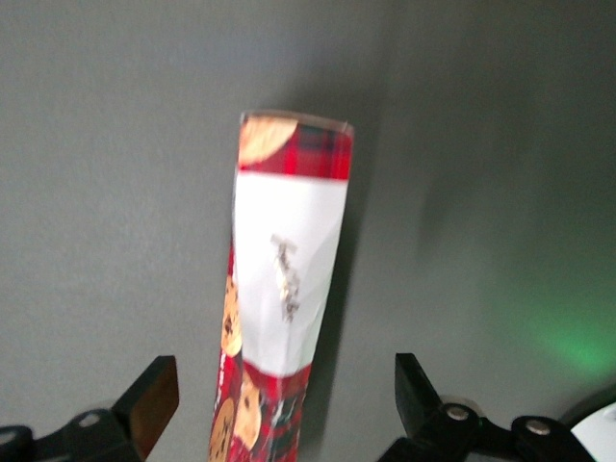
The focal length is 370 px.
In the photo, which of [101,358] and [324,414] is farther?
[324,414]

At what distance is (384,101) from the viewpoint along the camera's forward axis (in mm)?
210

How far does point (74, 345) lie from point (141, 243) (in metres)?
0.07

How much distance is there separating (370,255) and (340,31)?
12.7 centimetres

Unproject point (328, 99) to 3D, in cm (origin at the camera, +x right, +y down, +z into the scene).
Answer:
(1.0, -7.5, 20.5)

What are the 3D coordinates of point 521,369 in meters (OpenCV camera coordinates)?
(0.150, 0.095, 0.265)

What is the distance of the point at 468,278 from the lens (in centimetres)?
24.2

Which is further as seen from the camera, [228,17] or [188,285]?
[188,285]

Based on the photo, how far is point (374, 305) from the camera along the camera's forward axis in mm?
238

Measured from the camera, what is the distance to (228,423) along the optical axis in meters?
0.20

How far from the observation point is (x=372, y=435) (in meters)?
0.26

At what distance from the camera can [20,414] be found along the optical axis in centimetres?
22.2

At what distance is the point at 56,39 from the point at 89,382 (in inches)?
7.45

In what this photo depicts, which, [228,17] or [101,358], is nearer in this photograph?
[228,17]

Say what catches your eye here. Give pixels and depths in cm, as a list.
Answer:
- box (284,317): 13.5 cm

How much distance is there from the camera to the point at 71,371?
220mm

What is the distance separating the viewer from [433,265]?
237 mm

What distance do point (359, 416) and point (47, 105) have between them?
10.30 inches
